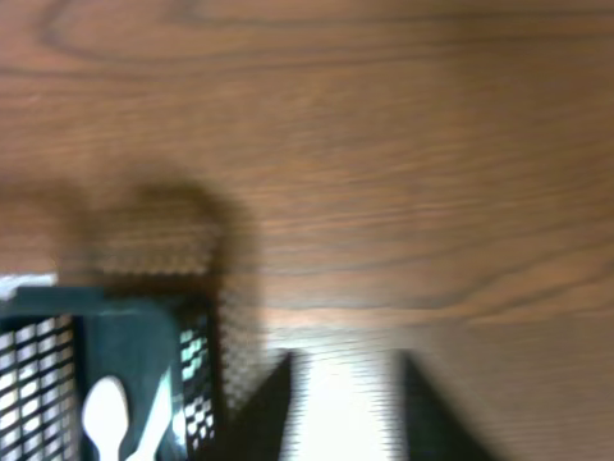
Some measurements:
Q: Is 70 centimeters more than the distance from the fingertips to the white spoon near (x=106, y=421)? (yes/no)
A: Yes
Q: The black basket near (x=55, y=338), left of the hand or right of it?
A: left
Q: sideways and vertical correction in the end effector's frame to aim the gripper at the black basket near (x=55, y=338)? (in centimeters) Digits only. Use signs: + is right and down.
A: (-20.9, 12.4)
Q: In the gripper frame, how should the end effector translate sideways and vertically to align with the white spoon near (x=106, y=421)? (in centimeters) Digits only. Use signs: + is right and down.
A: (-18.5, 19.7)
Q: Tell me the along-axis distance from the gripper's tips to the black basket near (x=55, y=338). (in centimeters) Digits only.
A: 16.3
